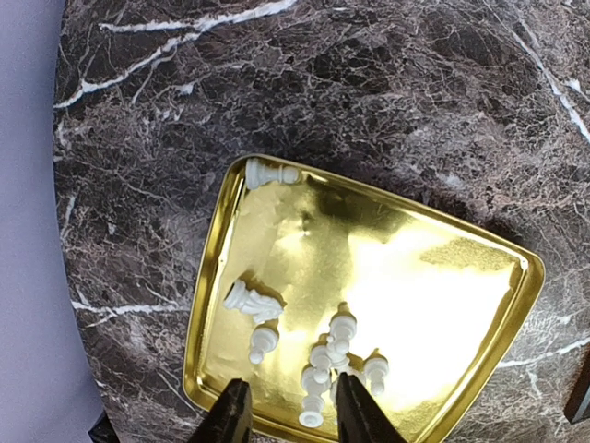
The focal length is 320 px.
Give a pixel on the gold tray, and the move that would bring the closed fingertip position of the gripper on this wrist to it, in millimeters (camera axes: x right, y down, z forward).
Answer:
(415, 278), offset (64, -25, 61)

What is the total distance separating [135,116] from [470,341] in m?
0.240

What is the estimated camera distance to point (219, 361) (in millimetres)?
191

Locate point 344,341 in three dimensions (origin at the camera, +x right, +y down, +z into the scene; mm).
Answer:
(31, 65, 162)

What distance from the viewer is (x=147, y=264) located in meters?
0.191

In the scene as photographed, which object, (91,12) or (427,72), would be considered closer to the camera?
(427,72)

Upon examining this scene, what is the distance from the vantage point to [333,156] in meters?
0.153

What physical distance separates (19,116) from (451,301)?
33.9 cm

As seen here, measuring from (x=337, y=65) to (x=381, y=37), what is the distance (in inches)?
1.09

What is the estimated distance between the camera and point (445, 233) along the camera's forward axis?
146mm

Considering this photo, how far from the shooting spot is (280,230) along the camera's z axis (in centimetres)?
16.4

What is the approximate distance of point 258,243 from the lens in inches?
6.61

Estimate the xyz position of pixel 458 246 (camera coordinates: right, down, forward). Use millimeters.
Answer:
(88, 12, 145)

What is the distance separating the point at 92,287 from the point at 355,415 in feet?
0.718

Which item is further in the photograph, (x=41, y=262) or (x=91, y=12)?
(x=41, y=262)

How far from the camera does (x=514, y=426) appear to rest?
0.157m

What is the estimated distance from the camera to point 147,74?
0.546ft

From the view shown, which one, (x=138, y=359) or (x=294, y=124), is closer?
(x=294, y=124)
